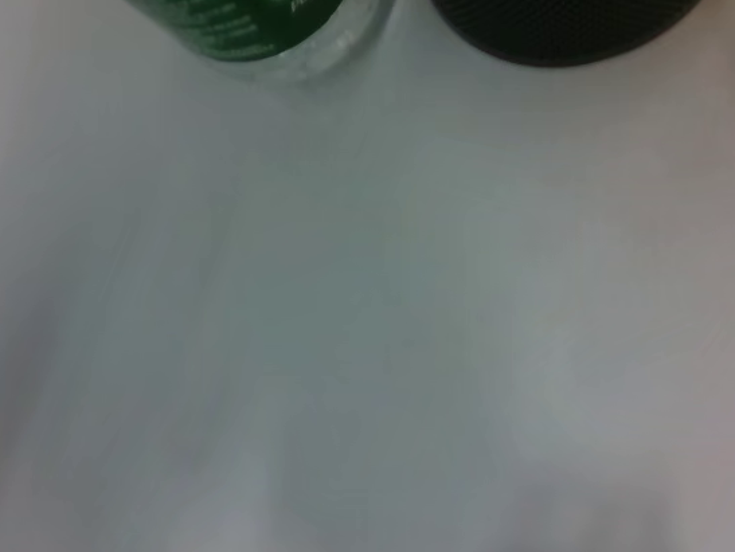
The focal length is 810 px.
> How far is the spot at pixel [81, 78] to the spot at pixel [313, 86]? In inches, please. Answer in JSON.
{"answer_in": 2.9}
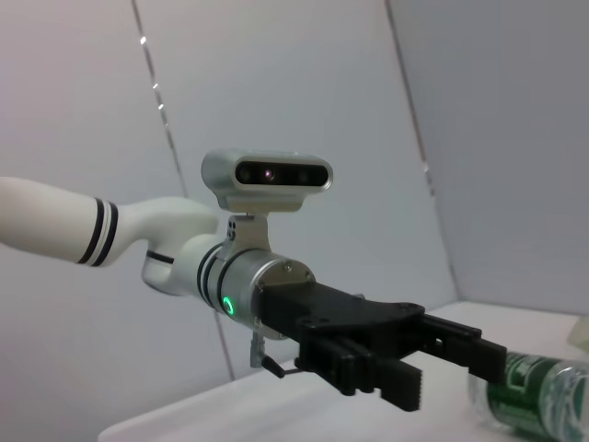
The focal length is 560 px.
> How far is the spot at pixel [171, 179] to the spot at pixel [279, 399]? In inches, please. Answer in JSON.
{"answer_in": 13.9}
